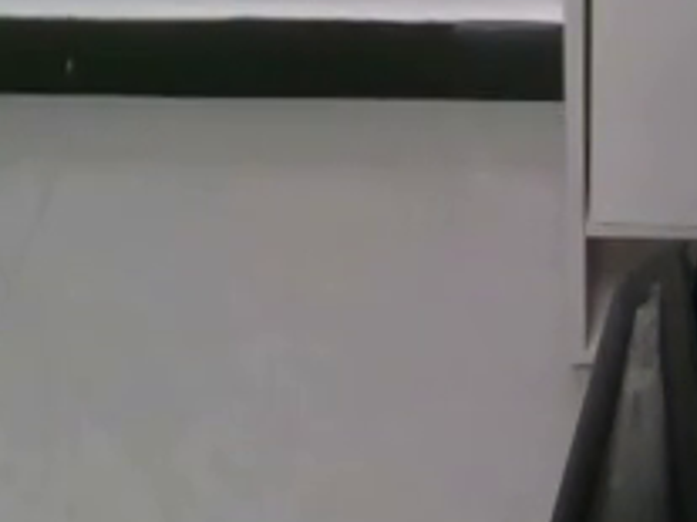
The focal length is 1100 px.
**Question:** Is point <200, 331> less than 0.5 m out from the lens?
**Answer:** No

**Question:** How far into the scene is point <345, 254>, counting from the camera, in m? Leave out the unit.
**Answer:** 0.676

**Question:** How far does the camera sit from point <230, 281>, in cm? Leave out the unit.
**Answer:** 67.7

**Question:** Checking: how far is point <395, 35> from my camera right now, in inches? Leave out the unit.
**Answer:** 27.9

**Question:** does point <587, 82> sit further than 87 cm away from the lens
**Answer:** No

